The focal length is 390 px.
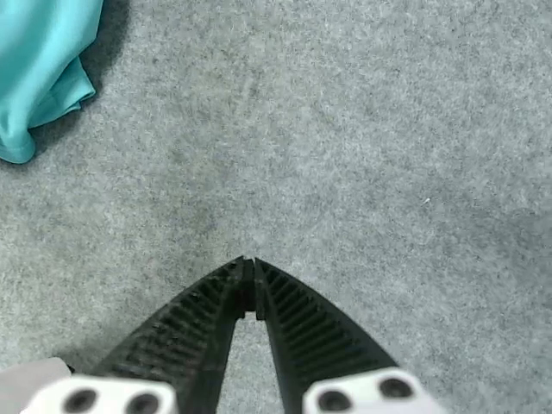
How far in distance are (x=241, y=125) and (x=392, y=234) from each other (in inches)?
4.78

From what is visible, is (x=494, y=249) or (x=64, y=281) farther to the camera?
(x=64, y=281)

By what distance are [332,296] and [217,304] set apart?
0.161 meters

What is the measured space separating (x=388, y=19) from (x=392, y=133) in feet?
0.227

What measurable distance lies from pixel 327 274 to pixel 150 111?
0.549 feet

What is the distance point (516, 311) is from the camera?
235 millimetres

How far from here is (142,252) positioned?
0.932 ft

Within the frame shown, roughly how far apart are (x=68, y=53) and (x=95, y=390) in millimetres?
254

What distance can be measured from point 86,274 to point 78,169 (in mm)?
79

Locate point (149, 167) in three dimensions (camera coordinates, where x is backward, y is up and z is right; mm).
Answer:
(-281, 25, -87)

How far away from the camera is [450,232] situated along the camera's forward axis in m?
0.239

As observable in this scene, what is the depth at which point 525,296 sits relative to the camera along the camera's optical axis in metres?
0.233

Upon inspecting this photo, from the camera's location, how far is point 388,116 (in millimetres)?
243

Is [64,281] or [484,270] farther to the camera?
[64,281]

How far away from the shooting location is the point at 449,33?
23.3cm

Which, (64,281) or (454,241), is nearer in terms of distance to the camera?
(454,241)

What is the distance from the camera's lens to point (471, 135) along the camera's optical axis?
0.234 m

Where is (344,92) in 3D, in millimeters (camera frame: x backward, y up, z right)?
(-248, 69, 47)

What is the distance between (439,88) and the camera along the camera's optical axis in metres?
0.236

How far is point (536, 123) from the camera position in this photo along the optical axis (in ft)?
0.741

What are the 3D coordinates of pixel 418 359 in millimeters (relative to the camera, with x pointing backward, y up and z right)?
(-247, -98, 93)
